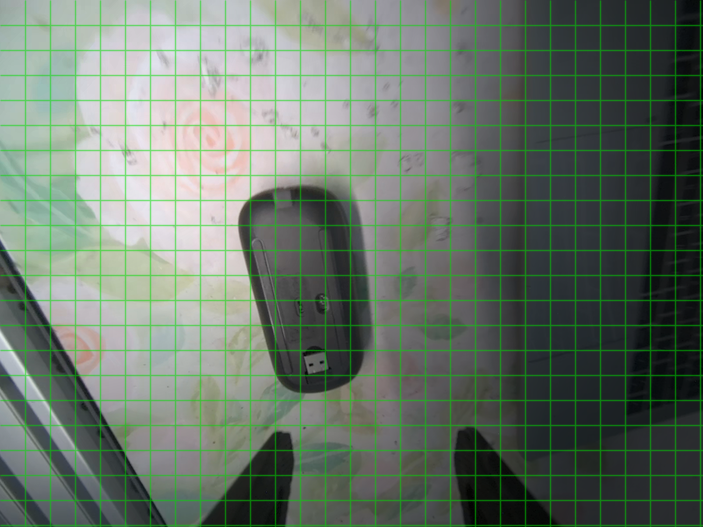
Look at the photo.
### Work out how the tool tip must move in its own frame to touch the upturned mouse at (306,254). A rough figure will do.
Left: 3 centimeters, then up: 3 centimeters, then forward: 7 centimeters

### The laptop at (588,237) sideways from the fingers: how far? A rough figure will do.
Right: 14 centimeters

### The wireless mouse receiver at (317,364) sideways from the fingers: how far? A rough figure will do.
Left: 3 centimeters

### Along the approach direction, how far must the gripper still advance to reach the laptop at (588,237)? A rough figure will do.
Roughly 12 centimeters

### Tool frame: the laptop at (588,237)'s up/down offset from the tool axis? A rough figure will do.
Up: 2 centimeters

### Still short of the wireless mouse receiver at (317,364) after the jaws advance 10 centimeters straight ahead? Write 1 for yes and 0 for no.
0

